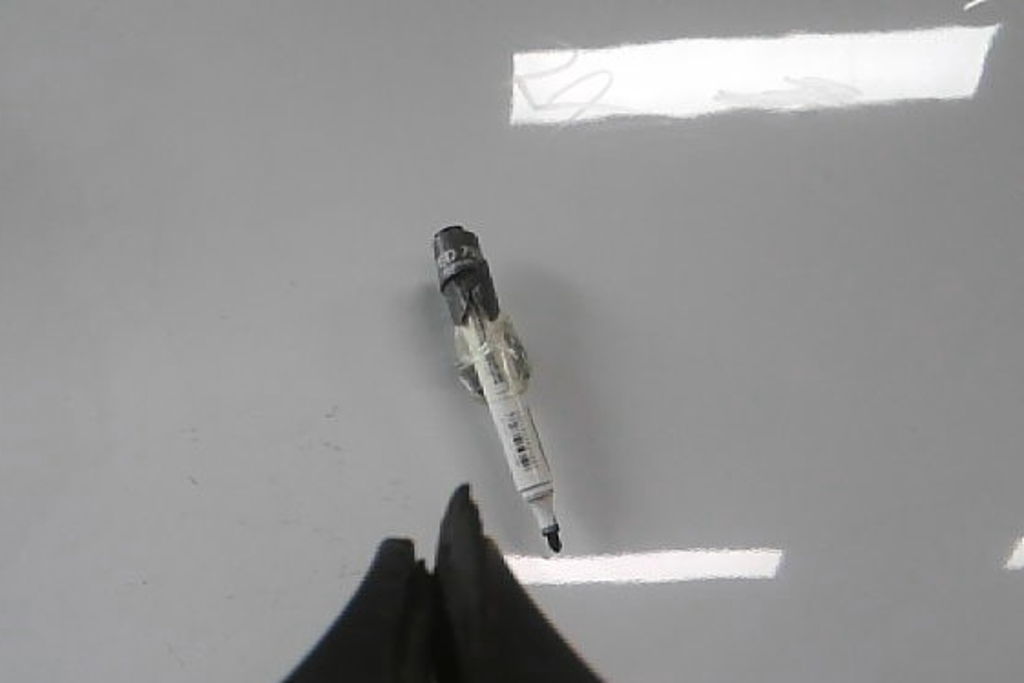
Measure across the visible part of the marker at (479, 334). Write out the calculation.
Physical size ≈ 12.3 cm
Endpoints: (437, 233), (554, 511)
Apparent size = √((554 - 437)² + (511 - 233)²) = 302 px
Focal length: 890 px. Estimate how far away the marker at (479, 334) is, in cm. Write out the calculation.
Depth = focal length · physical size / apparent size = 890 · 12.3 / 302 = 36.2 cm
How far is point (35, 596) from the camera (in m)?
0.365
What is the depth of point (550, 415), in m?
0.380
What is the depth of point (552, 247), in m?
0.397
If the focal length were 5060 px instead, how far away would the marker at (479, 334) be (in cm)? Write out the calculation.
Depth = focal length · physical size / apparent size = 5060 · 12.3 / 302 = 206.1 cm
